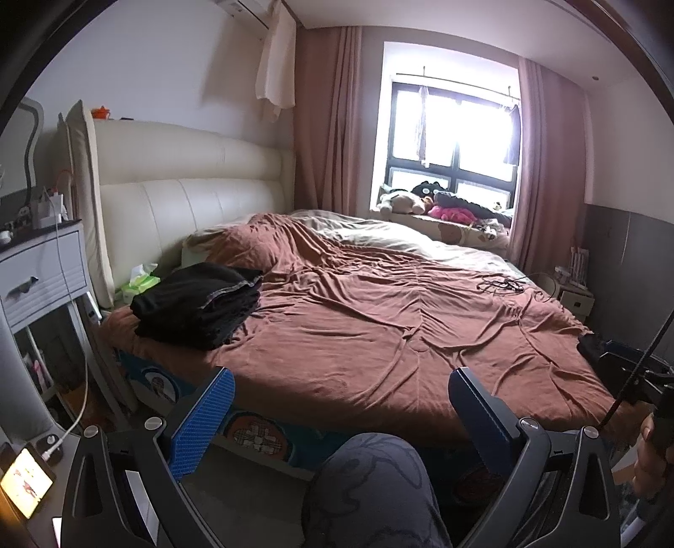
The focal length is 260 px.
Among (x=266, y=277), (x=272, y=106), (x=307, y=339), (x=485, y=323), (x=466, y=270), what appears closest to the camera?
(x=307, y=339)

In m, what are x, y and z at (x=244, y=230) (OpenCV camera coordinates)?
(-0.367, -0.238, 0.936)

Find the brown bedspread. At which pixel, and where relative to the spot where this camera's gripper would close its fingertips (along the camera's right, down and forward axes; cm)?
(379,329), offset (10.3, 6.1, 52.5)

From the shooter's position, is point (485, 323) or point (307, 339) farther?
point (485, 323)

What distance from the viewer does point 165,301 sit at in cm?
45.9

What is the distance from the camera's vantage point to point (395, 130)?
2.43m

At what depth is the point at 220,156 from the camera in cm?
111.2

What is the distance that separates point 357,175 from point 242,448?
1927mm

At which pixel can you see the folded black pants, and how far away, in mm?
(197, 301), 461 mm

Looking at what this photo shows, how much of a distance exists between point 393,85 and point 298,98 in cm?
137.5

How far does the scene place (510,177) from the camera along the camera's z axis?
2247 millimetres

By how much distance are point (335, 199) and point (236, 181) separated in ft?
2.77

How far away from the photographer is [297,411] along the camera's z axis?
0.41 meters

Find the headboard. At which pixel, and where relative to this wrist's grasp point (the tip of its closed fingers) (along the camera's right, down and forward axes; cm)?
(189, 197), offset (-65.9, -44.8, 81.0)

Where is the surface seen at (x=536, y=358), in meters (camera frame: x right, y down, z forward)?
(0.542, 0.181, 0.538)

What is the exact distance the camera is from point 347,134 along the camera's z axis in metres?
1.70

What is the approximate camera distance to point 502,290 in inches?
38.05

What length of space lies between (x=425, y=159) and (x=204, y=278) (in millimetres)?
2088

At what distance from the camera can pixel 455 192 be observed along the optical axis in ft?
8.24

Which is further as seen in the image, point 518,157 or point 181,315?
point 518,157
